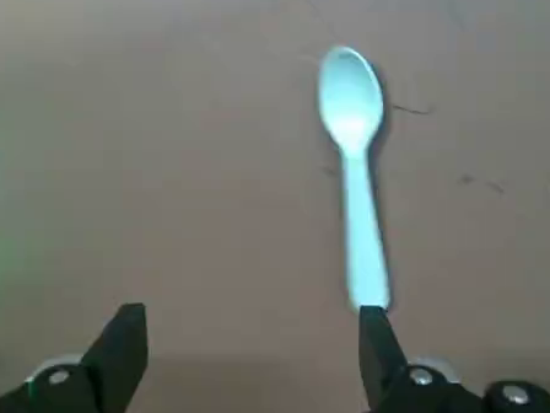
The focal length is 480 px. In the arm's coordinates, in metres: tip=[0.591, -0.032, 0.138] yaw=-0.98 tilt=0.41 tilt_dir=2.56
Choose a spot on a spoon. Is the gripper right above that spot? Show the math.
Spoon: at (355, 175)
Going straight down, the gripper lands at: (353, 189)
Gap right in the picture ≈ 0.000 m
Gap up in the picture ≈ 0.009 m
Picture right, in the arm's axes = (cos(yaw), sin(yaw)) = (cos(-0.98), sin(-0.98)) = (0.557, -0.830)
Picture up, in the arm's axes = (-sin(yaw), cos(yaw)) = (0.830, 0.557)
Move = gap right × picture right + gap up × picture up = 0.000 × (0.557, -0.830) + 0.009 × (0.830, 0.557) = (0.007, 0.005) m
Target = tip + move = (0.591, -0.032) + (0.007, 0.005) = (0.598, -0.027) m
Length of the move = √(0.007² + 0.005²) = 0.009 m
Lined up (within 0.02 m)? 0.009 < 0.02, so yes
